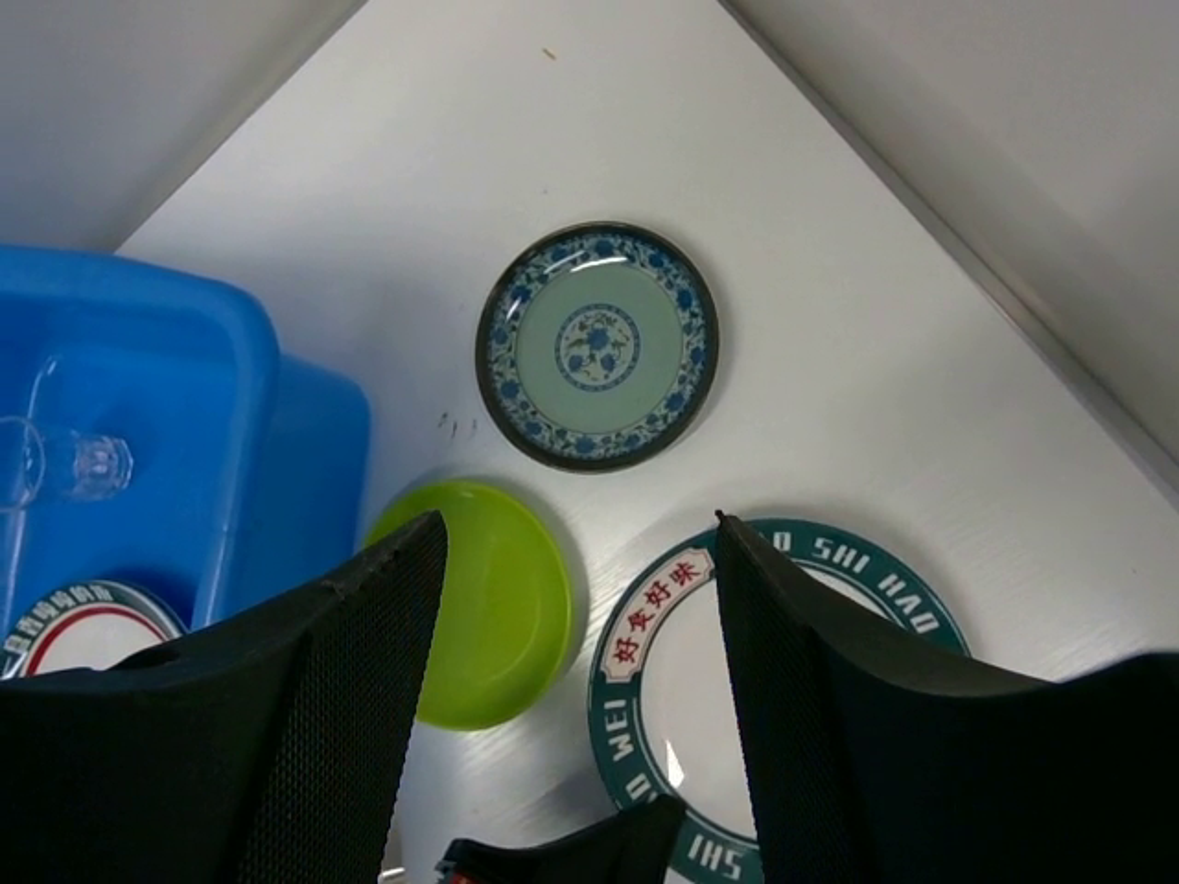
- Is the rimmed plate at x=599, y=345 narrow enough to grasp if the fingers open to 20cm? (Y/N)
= Y
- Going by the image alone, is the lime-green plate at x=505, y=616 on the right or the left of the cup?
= right
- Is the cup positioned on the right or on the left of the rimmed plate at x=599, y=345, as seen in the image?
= left
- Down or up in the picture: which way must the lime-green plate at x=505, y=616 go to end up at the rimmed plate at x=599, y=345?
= up
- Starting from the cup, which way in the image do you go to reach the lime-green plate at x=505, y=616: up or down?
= down
